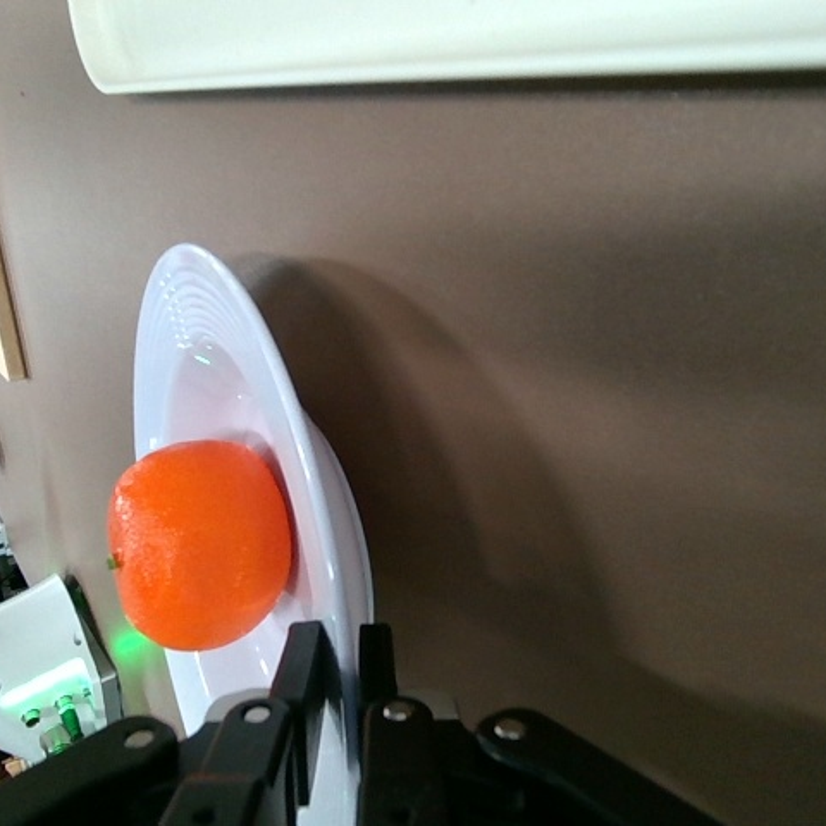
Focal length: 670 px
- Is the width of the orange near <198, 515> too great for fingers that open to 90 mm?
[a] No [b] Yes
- [a]
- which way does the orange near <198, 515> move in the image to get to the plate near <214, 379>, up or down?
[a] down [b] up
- [b]
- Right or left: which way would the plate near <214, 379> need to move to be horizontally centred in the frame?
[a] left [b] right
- [b]
